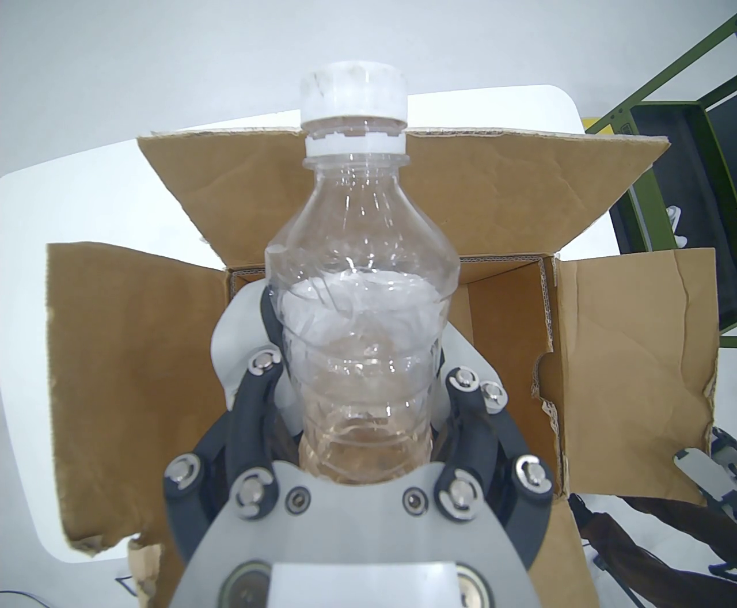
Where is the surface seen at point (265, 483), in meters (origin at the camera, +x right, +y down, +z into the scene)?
(-0.021, 0.040, 0.061)

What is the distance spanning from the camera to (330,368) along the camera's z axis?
4.02 inches

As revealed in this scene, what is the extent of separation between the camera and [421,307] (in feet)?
0.314

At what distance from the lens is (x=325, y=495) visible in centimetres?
5.9

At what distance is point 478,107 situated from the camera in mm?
439

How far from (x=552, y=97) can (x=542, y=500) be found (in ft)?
2.132

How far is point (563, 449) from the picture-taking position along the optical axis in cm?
25.8

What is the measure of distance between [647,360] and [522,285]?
0.420ft

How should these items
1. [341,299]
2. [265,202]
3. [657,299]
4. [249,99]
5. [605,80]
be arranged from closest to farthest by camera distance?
1. [341,299]
2. [265,202]
3. [657,299]
4. [249,99]
5. [605,80]

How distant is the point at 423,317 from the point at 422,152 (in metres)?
0.087

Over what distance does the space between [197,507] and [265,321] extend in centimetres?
6.5

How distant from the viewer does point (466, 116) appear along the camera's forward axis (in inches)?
17.18

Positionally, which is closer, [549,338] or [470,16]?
[549,338]

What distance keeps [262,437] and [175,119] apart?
1356 millimetres

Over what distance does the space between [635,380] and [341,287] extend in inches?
12.09

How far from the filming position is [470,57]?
1147 millimetres

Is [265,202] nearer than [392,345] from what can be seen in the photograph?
No

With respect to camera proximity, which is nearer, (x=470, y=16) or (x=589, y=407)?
(x=589, y=407)

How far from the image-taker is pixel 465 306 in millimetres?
406

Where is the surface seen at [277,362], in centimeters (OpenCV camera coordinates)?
(-2.9, 2.0, 9.7)

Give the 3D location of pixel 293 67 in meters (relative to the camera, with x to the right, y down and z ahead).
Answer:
(-0.260, -0.963, 1.055)

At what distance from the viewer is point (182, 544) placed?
6.0cm

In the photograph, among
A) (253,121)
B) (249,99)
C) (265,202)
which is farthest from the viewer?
(249,99)
